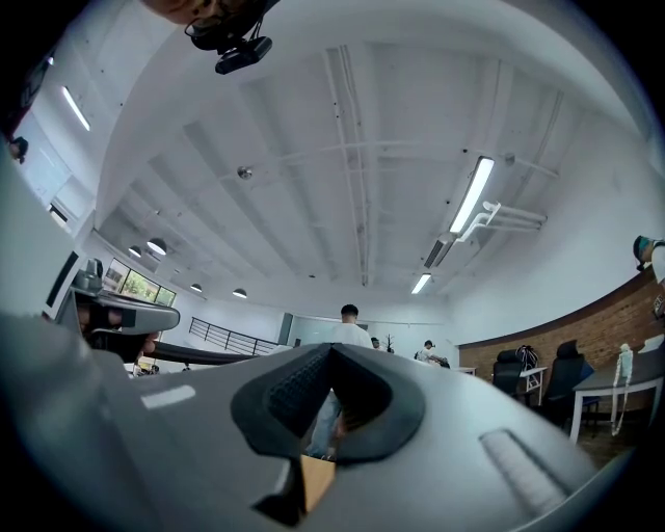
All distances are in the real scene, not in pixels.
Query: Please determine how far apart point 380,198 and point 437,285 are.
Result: roughly 3.25 metres
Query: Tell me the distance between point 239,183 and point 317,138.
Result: roughly 1.72 metres
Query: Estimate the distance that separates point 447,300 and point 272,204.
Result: roughly 5.61 metres
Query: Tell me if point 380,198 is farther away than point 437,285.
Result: no
